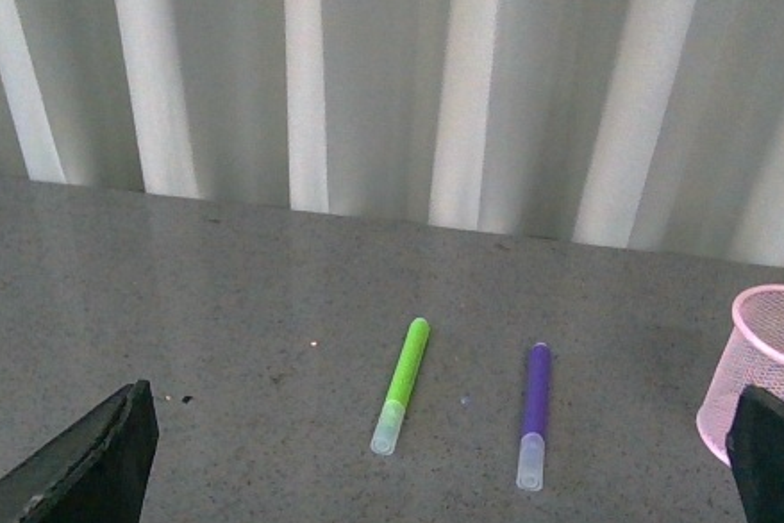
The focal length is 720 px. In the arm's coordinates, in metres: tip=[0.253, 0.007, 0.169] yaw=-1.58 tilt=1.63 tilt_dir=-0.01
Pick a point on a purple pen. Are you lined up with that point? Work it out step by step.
Purple pen: pixel (533, 450)
Going straight down, the gripper lands: below the image
Gap right in the image ~ 0.102 m
Gap up in the image ~ 0.273 m
Image right, in the arm's axes = (cos(yaw), sin(yaw)) = (cos(-1.58), sin(-1.58)) = (-0.009, -1.000)
Image up, in the arm's axes = (-sin(yaw), cos(yaw)) = (1.000, -0.009)
Move = gap right * image right + gap up * image up = 0.102 * (-0.009, -1.000) + 0.273 * (1.000, -0.009) = (0.272, -0.104) m
Target = tip + move = (0.253, 0.007) + (0.272, -0.104) = (0.525, -0.097) m
Length of the move = sqrt(0.272**2 + (-0.104)**2) = 0.291 m
Lined up (within 0.02 m)? 0.291 >= 0.02, so no
